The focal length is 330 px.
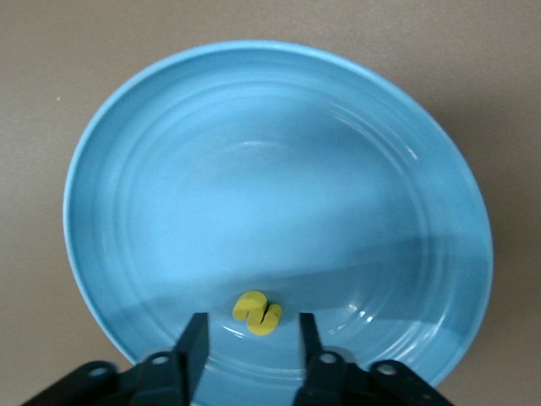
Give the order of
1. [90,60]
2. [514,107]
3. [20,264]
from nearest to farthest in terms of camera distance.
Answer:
[514,107]
[90,60]
[20,264]

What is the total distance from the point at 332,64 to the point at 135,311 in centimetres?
16.2

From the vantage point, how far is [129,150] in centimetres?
15.6

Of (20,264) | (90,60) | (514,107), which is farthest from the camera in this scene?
(20,264)

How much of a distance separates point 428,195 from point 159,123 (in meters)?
0.12

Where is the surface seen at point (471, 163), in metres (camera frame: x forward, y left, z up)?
(0.140, -0.085, 0.019)

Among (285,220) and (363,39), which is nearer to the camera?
(363,39)

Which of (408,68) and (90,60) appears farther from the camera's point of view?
(90,60)

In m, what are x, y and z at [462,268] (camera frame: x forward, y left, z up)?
(0.137, -0.080, -0.026)

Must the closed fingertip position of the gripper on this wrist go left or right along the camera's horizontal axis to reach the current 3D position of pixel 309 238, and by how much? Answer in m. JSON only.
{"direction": "right", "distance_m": 0.028}

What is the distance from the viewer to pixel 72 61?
0.517 feet

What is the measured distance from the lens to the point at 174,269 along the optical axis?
0.18m

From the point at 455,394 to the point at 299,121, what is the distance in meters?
0.17

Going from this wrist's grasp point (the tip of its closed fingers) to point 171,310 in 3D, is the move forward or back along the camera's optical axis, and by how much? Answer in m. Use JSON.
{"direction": "forward", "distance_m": 0.023}

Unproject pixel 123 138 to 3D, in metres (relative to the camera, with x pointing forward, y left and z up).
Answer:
(0.152, 0.070, 0.032)

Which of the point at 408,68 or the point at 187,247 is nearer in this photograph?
the point at 408,68

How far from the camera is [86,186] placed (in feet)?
0.52

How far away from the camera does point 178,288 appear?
182 millimetres

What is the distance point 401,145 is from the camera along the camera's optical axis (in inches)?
5.09

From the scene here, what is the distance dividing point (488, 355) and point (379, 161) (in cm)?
12.1

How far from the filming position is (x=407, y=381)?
10.1cm

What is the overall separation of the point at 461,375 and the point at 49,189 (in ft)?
0.82

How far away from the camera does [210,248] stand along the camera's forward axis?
0.561 ft

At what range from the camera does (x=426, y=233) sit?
14.3 centimetres

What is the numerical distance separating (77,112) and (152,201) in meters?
0.06

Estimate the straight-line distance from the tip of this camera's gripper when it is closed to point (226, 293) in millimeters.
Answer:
25

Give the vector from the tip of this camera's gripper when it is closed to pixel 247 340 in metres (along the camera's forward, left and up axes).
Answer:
(0.021, 0.004, -0.013)
